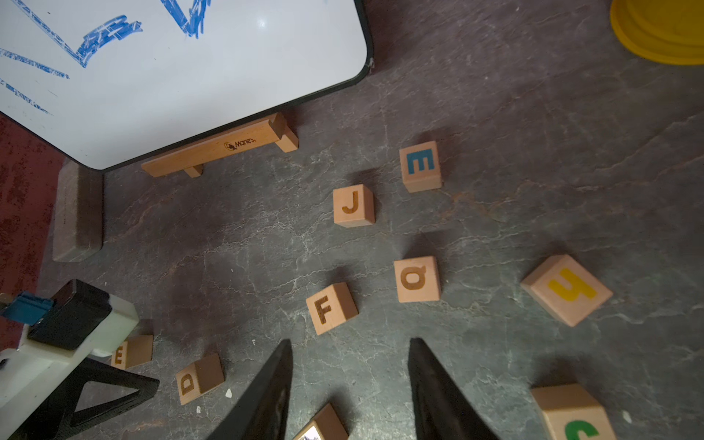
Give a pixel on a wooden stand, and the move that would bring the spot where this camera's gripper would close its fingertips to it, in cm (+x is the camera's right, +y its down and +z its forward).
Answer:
[221,146], offset (-13.0, -11.6, 15.7)

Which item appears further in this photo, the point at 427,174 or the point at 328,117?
the point at 328,117

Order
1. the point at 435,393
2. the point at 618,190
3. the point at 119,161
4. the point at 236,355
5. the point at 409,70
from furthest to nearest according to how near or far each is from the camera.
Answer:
the point at 119,161
the point at 236,355
the point at 409,70
the point at 618,190
the point at 435,393

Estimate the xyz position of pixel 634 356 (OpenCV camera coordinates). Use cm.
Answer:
(17.9, 8.2, 15.4)

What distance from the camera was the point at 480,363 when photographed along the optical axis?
0.183 m

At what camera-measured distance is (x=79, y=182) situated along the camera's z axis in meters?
0.407

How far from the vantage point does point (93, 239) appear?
39.6cm

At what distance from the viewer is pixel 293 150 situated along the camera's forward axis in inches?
11.17

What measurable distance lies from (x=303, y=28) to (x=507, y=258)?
0.221 m

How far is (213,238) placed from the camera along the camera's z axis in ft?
1.024

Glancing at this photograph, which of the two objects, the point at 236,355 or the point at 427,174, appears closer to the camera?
the point at 427,174

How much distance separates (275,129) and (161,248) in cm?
25.5

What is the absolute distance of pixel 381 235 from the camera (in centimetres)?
22.9

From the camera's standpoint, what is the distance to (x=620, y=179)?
0.170 meters

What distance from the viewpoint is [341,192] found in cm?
21.9

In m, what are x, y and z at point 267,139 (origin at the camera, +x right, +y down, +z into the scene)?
(-0.077, -0.068, 0.237)

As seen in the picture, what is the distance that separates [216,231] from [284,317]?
140 mm

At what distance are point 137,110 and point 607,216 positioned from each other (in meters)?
0.418
